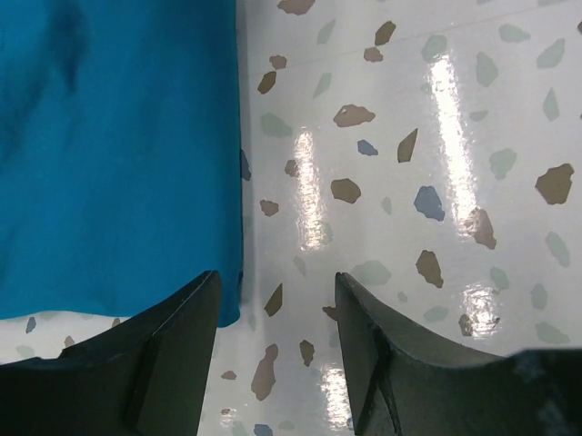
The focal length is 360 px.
Measured at the fingertips, my distance to the blue cloth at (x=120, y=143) is 0.128 m.
